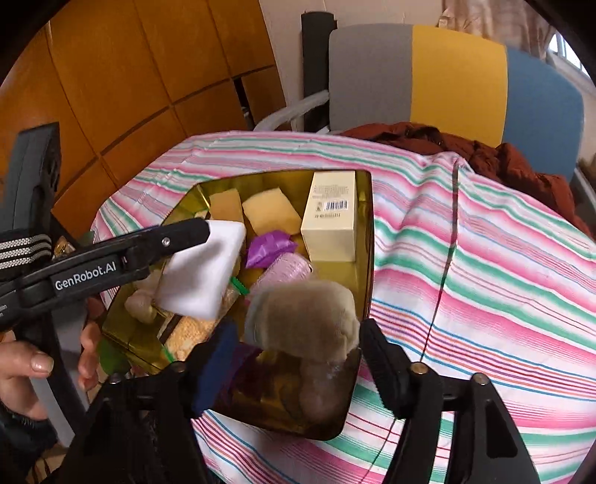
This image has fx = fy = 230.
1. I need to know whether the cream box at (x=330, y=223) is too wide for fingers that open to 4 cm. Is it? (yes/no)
yes
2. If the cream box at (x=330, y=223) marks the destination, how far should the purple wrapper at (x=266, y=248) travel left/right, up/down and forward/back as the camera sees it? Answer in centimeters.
right by 6.0 cm / up by 2.1 cm / back by 1.7 cm
